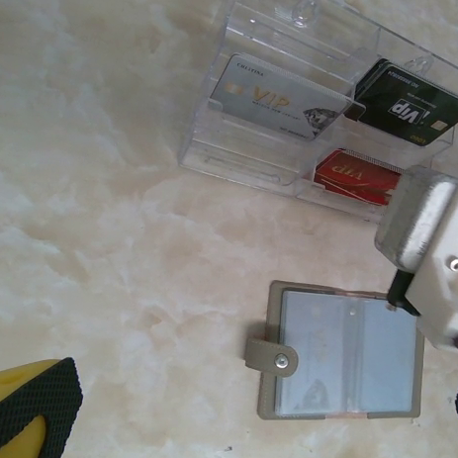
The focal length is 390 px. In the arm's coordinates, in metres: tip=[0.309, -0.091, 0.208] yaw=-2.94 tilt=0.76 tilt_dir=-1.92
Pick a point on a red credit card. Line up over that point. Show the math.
Red credit card: at (348, 173)
Going straight down, the gripper lands at: (141, 333)
Offset right in the picture ≈ 0.148 m
Offset up in the picture ≈ 0.126 m
Picture right, in the arm's axes = (cos(yaw), sin(yaw)) = (cos(-2.94), sin(-2.94)) = (-0.980, -0.200)
Picture up, in the arm's axes = (-sin(yaw), cos(yaw)) = (0.200, -0.980)
Move = offset right × picture right + offset up × picture up = 0.148 × (-0.980, -0.200) + 0.126 × (0.200, -0.980) = (-0.120, -0.153) m
Target = tip + move = (0.309, -0.091) + (-0.120, -0.153) = (0.189, -0.244) m
Distance to move = √((-0.120)² + (-0.153)²) = 0.194 m
Lined up already (within 0.02 m)? 0.194 ≥ 0.02, so no
